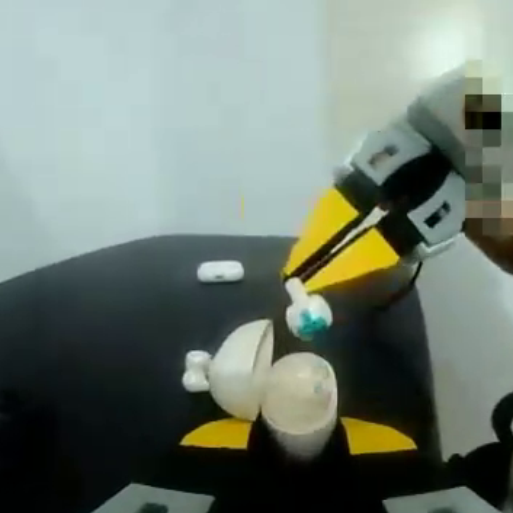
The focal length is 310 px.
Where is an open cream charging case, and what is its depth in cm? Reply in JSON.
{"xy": [298, 398], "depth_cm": 10.1}
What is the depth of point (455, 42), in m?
0.54
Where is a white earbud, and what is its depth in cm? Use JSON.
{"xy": [196, 371], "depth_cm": 16.6}
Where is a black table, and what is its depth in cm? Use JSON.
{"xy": [42, 342], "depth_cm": 19.6}
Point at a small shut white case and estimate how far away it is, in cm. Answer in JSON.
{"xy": [220, 272], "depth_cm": 37.3}
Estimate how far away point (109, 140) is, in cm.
62.8
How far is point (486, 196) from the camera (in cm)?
16.4
